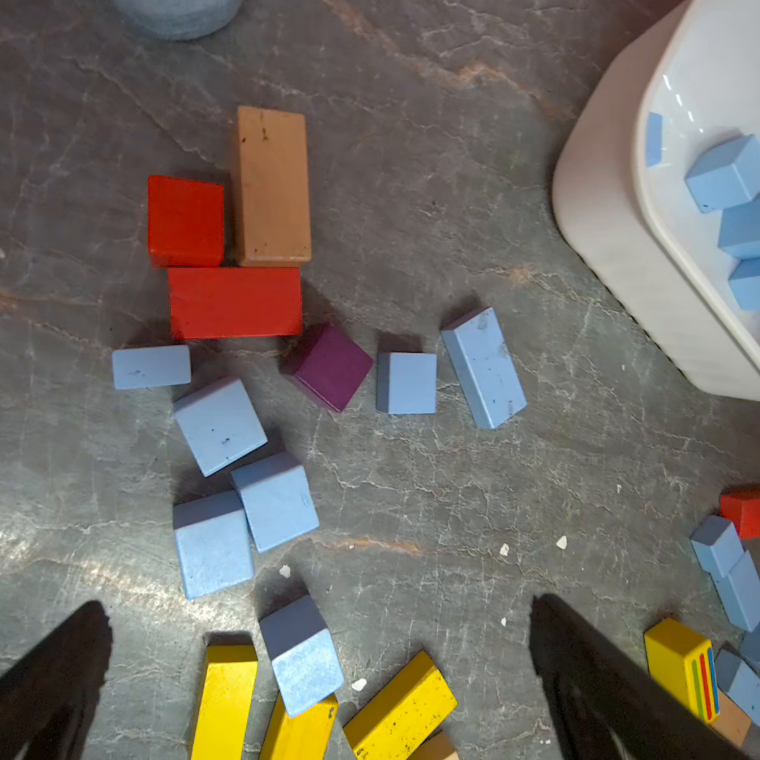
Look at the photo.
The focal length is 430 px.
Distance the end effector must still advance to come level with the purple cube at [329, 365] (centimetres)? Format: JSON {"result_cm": 11.3}
